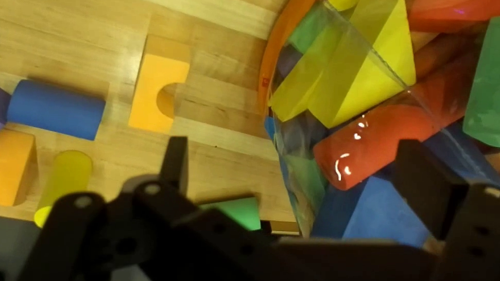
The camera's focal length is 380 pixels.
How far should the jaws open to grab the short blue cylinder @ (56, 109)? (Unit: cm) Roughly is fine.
4 cm
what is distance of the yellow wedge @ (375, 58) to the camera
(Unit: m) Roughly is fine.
0.24 m
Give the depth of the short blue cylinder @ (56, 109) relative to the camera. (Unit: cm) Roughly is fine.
32 cm
